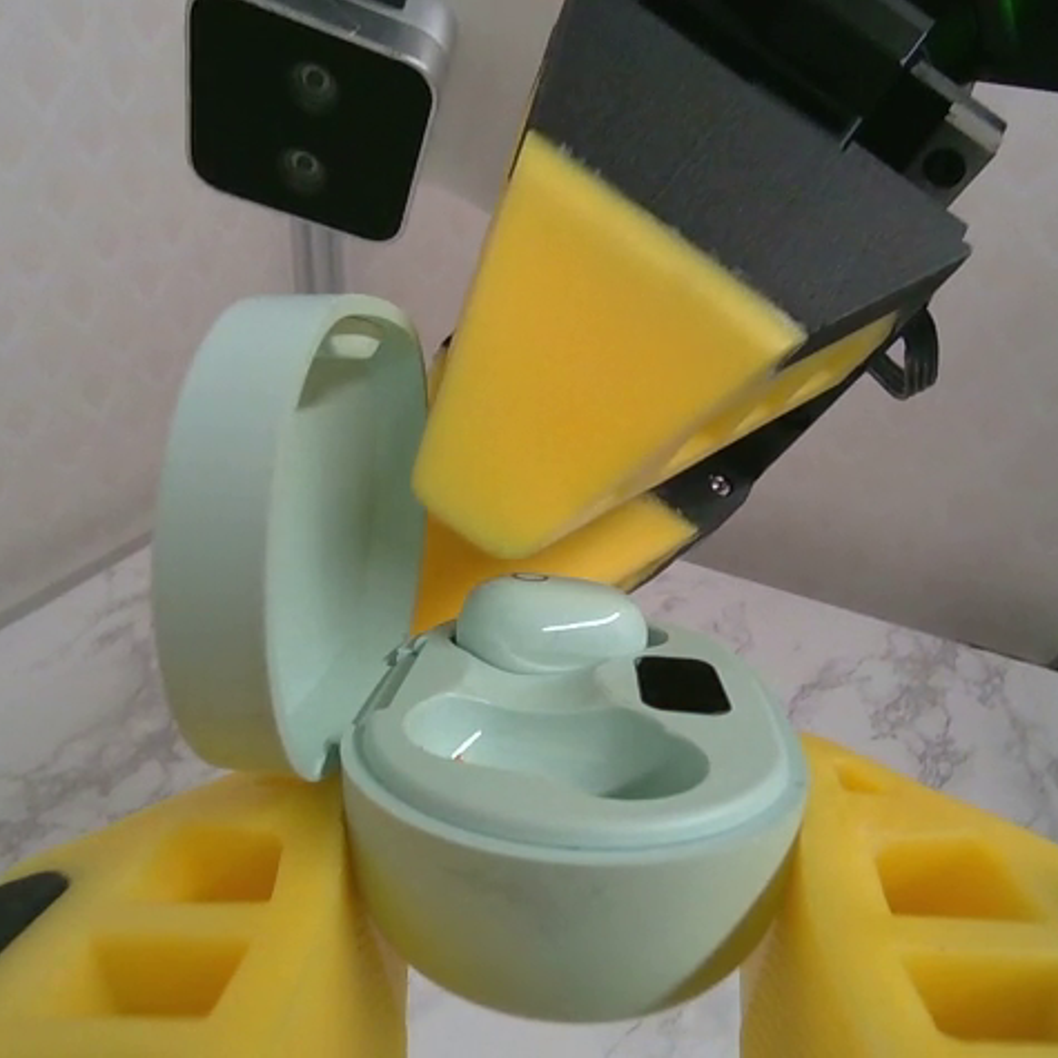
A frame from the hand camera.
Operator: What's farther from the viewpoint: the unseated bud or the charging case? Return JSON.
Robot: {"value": "unseated bud"}
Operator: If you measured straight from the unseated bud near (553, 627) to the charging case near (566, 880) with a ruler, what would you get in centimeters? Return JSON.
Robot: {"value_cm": 3.6}
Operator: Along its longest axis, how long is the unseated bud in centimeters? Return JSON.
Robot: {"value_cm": 2.1}
